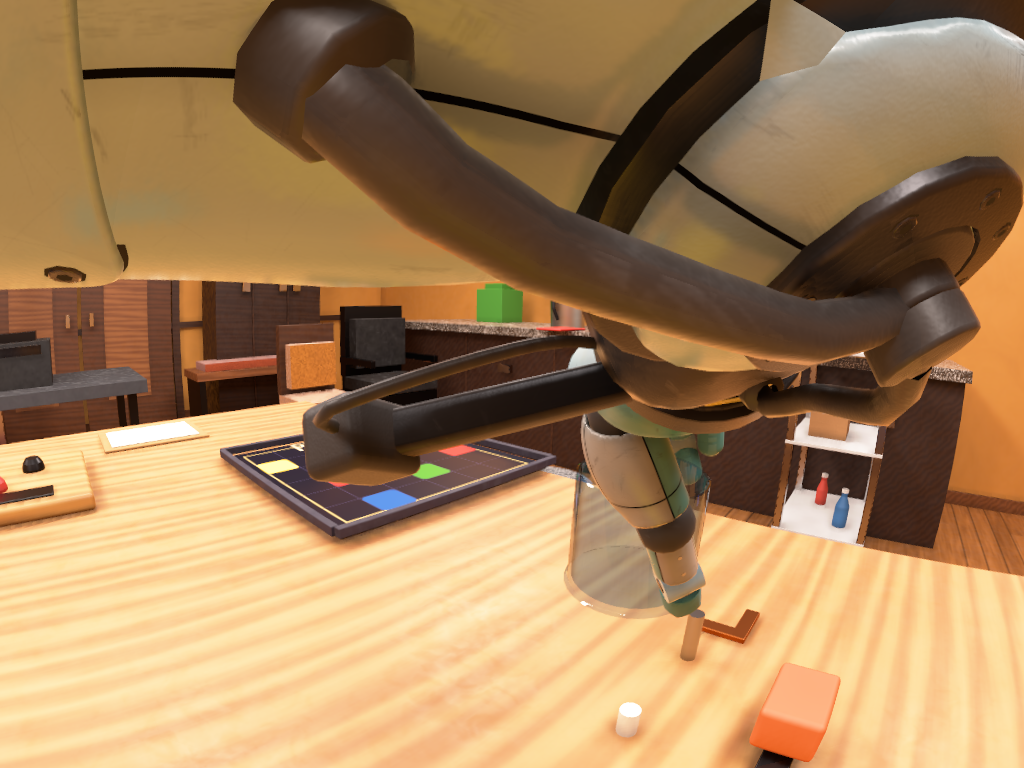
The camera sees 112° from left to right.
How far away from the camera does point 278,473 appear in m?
1.035

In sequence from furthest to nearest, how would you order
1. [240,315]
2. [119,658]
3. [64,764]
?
[240,315] > [119,658] > [64,764]

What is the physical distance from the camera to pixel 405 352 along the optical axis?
4.291 metres

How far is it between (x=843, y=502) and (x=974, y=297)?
6.254 feet

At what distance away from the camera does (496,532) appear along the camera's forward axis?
2.759ft

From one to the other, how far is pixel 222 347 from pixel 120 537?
4.253 metres

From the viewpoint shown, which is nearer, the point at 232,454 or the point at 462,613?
the point at 462,613

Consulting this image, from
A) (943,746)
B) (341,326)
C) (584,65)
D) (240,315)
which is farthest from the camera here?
(240,315)

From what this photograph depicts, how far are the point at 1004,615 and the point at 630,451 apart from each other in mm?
754

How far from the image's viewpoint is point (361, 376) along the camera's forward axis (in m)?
3.969

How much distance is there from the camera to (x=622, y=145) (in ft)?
0.133

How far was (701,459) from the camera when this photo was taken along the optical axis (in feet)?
9.664

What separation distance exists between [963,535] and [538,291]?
3.455 m

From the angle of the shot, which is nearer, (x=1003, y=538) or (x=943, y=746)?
(x=943, y=746)

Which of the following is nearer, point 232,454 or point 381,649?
point 381,649

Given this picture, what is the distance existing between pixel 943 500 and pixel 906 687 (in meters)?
2.453

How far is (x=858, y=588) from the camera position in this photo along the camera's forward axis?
0.600 meters

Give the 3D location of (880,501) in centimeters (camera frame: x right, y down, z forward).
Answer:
(196.4, 62.6, 225.1)

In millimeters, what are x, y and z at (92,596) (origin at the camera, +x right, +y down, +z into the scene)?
(-566, 287, 502)

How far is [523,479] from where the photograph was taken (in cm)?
110.9

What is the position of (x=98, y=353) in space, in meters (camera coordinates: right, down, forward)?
(-3.812, -0.281, 3.751)

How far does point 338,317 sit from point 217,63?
244.19 inches

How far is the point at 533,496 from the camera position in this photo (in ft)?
3.312
